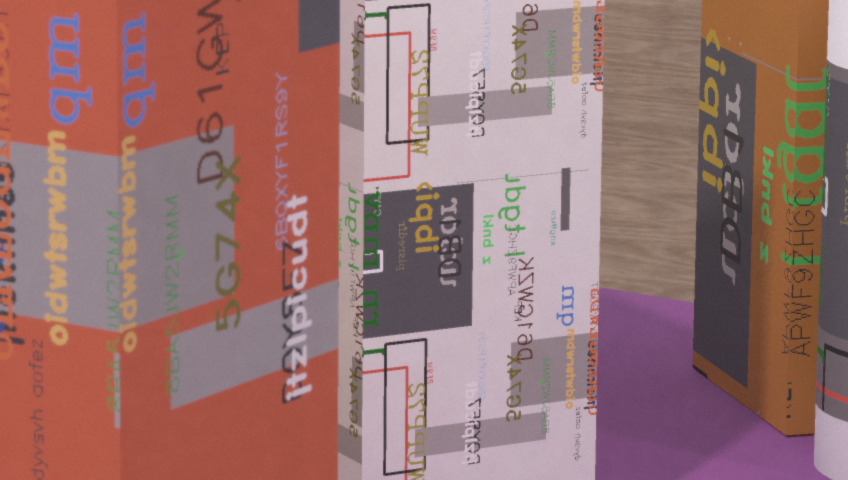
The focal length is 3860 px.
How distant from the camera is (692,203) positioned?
3285mm

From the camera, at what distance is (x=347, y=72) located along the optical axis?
2.651ft

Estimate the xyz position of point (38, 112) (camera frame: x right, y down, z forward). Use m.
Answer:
(-0.050, -0.016, 0.496)

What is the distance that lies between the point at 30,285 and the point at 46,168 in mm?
16

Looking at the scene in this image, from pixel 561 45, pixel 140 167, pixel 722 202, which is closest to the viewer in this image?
pixel 140 167

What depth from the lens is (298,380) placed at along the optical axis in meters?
0.533

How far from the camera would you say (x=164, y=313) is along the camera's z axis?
50.4 cm

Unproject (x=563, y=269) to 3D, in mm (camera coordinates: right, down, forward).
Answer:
(30, 6, 834)

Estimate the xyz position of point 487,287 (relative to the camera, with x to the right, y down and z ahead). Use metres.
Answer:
(0.014, 0.010, 0.826)

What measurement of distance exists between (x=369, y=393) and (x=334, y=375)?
277 mm

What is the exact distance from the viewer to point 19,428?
1.666 ft

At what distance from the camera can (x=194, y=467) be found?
514mm

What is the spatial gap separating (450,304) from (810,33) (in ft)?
0.456

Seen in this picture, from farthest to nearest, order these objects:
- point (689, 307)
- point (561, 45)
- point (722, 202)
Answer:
point (689, 307)
point (722, 202)
point (561, 45)

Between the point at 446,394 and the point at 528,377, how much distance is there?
0.020m

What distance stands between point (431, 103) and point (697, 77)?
2.463 metres

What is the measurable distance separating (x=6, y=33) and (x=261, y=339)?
2.28 inches

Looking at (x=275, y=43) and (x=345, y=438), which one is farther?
(x=345, y=438)

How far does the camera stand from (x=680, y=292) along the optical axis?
10.844ft

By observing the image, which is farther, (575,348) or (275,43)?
(575,348)

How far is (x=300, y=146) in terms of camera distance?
526 millimetres

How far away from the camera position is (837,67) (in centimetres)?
88.1
